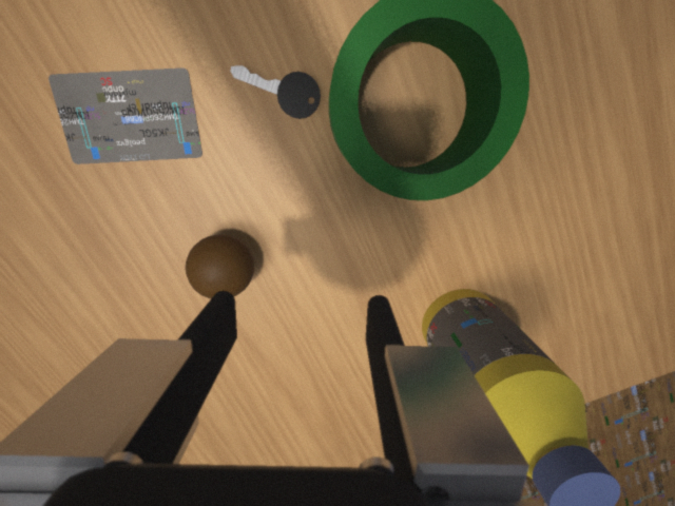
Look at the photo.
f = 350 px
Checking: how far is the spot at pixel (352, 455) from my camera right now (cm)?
It's 32.5 centimetres away.
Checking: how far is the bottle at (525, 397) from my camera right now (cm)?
It's 17.1 centimetres away.
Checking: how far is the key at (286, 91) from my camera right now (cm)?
It's 21.9 centimetres away.
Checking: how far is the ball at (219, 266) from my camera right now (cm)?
It's 21.4 centimetres away.
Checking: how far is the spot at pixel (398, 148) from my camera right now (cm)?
It's 23.6 centimetres away.
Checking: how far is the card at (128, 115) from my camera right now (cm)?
It's 22.2 centimetres away.
